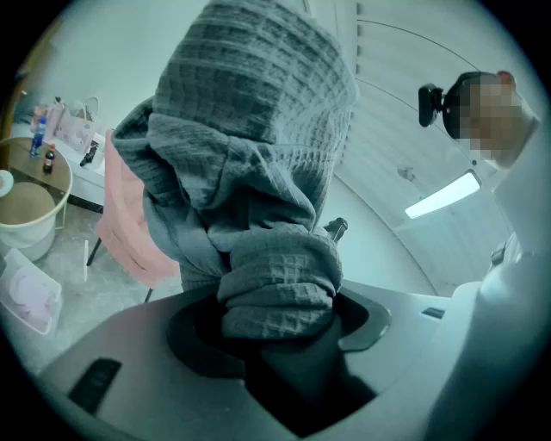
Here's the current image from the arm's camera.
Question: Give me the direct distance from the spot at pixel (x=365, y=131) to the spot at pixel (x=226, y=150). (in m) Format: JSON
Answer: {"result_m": 2.374}

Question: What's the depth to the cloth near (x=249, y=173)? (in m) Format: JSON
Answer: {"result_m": 0.069}

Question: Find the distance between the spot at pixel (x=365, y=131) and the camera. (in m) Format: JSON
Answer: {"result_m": 1.516}

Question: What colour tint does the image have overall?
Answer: A cool, bluish-green tint.

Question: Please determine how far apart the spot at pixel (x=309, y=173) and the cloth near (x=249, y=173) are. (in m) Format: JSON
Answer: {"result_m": 0.044}

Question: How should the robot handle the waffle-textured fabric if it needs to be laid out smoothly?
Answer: Lower it gently, then spread the creases.

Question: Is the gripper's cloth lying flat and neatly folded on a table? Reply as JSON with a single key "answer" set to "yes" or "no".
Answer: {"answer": "no"}

